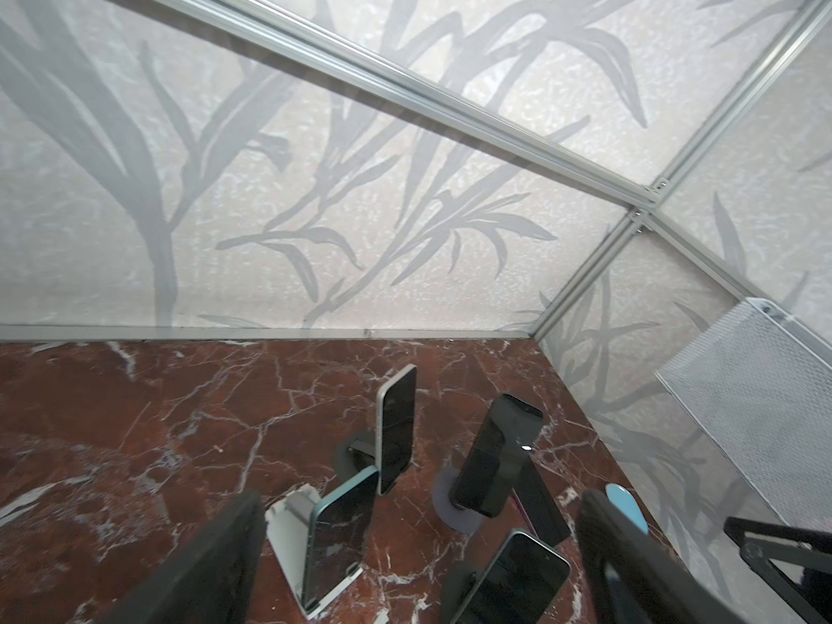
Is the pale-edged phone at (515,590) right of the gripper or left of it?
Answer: right
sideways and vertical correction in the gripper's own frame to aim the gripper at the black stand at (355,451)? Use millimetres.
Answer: left 88 millimetres and down 287 millimetres
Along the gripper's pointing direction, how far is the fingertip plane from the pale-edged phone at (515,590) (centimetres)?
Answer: 13.5 centimetres
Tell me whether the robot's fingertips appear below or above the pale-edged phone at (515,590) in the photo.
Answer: above
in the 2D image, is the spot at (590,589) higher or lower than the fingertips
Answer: lower
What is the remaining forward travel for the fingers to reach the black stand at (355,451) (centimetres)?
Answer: 28.0 centimetres
